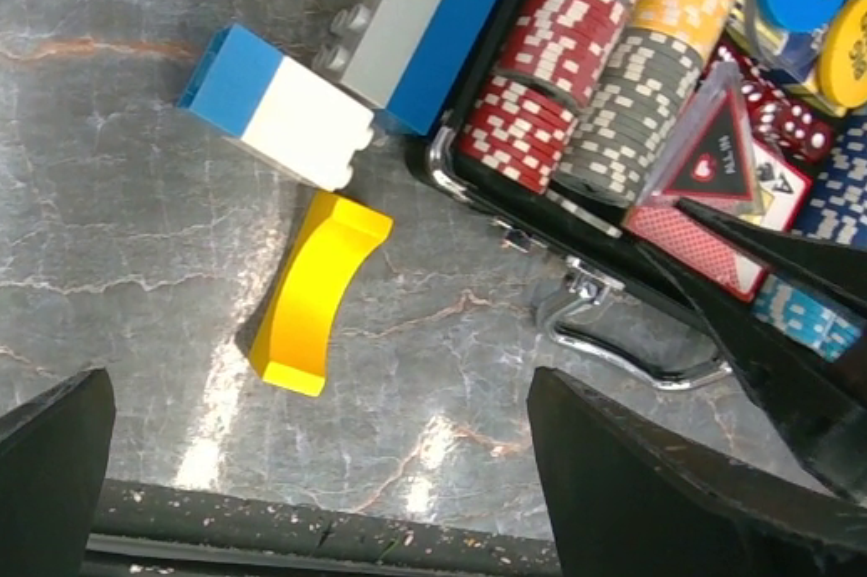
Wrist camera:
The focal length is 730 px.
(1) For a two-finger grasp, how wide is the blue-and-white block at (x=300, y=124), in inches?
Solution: Looks like 1.3 inches.
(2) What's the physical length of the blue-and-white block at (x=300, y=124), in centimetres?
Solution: Roughly 6.0 centimetres at its longest.
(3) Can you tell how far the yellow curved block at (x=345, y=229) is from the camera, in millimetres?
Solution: 274 millimetres or so.
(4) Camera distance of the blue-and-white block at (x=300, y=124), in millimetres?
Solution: 247 millimetres, roughly.
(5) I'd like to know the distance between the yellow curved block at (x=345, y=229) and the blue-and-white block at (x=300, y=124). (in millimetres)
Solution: They're about 46 millimetres apart.
